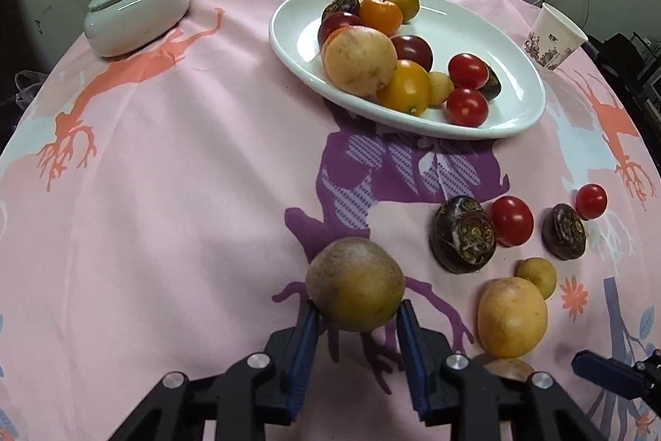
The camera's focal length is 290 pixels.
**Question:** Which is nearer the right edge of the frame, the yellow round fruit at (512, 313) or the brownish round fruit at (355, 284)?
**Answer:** the yellow round fruit

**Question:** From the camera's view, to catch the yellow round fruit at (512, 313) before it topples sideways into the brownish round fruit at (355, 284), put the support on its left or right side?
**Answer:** left

